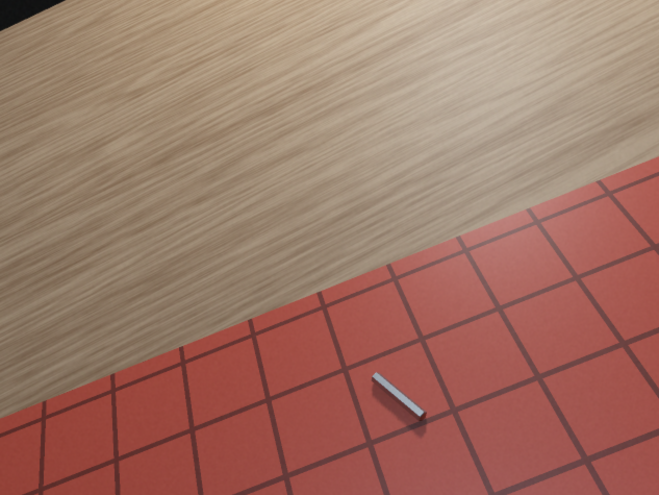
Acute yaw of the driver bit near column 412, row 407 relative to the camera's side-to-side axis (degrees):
48°
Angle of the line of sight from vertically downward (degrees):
42°
